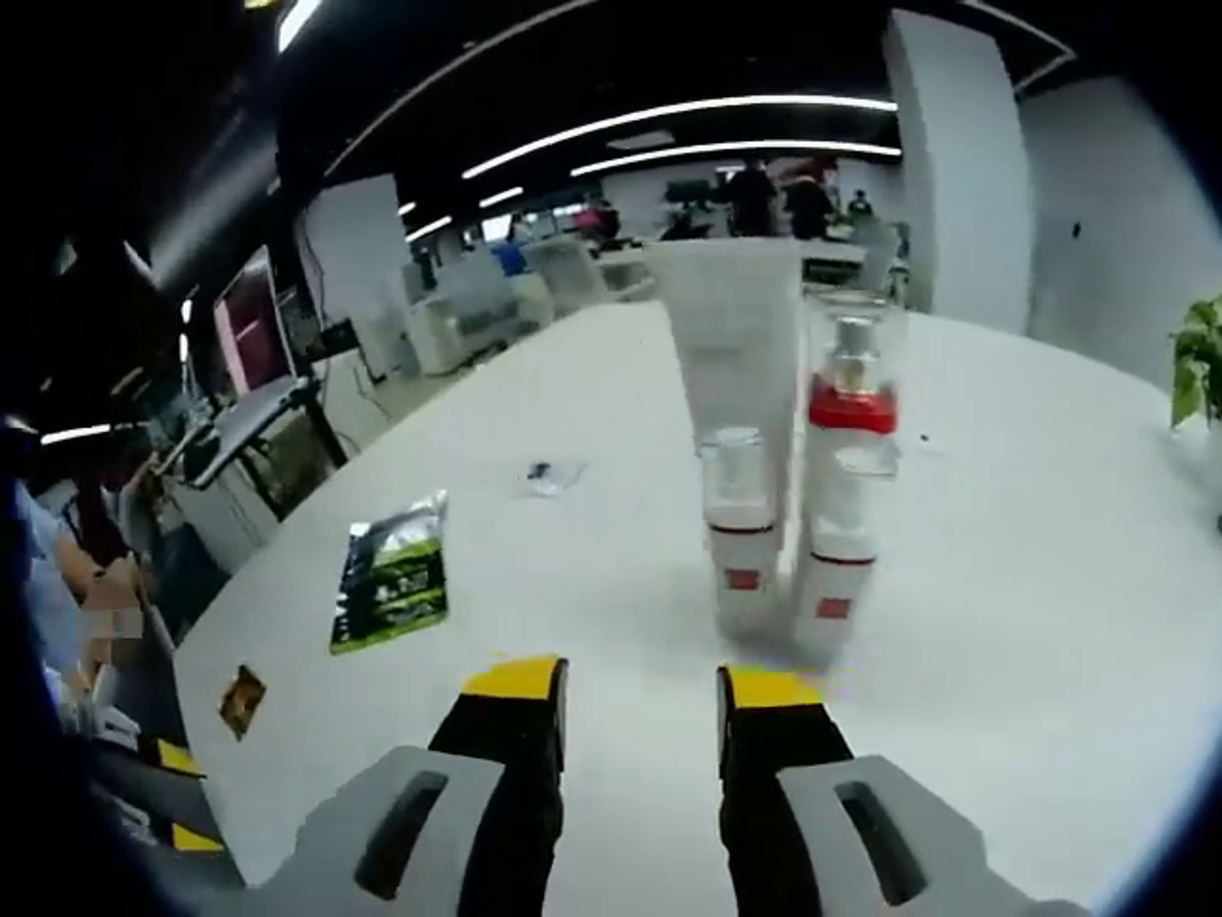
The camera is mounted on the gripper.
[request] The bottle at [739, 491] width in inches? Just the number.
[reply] 1.2
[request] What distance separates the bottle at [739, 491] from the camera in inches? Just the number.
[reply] 6.0
